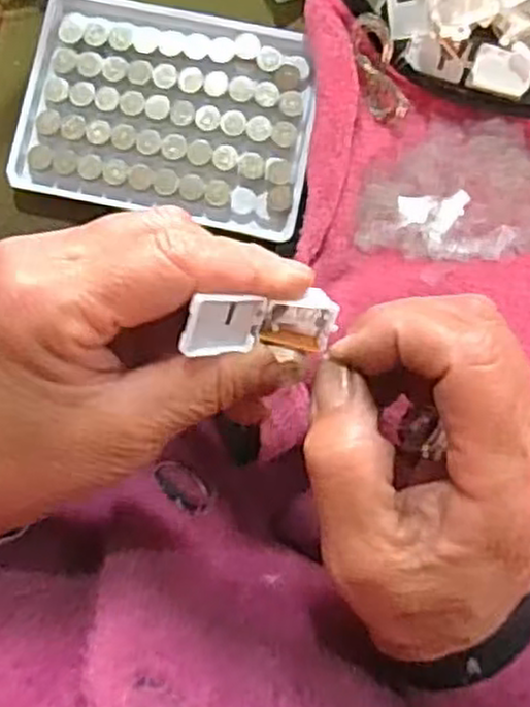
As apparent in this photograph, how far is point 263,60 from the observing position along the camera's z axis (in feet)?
1.103

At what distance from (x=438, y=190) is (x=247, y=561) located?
0.175 meters

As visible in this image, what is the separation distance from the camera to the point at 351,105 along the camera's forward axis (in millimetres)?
327

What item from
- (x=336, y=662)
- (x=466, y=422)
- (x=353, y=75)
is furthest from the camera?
(x=353, y=75)

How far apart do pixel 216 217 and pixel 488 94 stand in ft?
0.431

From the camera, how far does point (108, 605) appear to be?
0.824 feet

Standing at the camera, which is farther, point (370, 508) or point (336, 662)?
point (336, 662)

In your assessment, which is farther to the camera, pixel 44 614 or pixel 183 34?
pixel 183 34

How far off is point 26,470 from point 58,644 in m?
0.055

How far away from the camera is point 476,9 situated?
0.319m

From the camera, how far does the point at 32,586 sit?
0.260 metres

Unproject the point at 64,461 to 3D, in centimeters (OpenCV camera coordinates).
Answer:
(-5.8, 3.0, 23.3)

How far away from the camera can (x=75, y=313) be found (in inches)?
8.54

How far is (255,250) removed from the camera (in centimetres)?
24.0

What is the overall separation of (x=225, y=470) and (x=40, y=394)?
0.165m

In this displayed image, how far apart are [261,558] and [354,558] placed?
0.098 metres

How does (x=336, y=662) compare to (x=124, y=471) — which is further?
(x=336, y=662)

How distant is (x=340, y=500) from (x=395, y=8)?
8.61 inches

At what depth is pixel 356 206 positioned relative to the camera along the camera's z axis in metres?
0.343

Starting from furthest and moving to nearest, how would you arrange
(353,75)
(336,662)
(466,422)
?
(353,75), (336,662), (466,422)

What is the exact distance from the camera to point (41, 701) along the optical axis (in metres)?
0.226

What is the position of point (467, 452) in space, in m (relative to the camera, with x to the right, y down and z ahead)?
(0.058, 0.027, 0.235)

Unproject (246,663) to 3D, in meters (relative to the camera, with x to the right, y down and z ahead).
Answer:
(-0.006, 0.097, 0.271)
